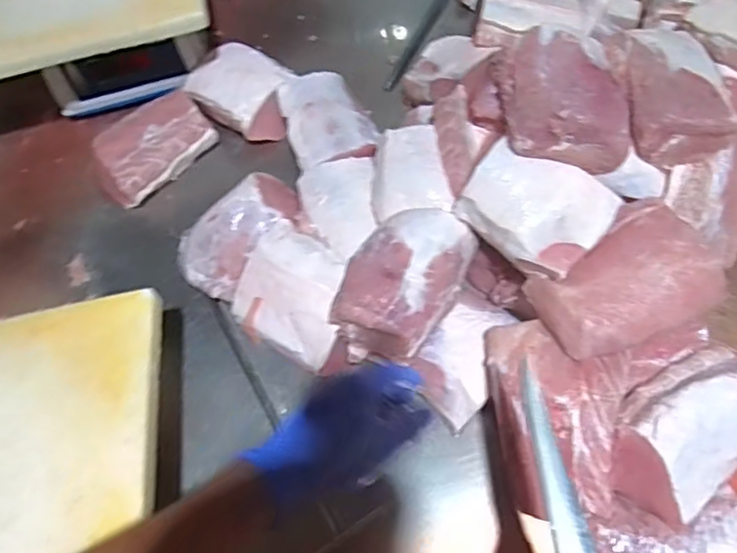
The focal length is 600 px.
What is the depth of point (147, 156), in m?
0.818
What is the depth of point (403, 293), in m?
0.619
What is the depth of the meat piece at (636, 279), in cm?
59.3
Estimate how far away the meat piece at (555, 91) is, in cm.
64.3
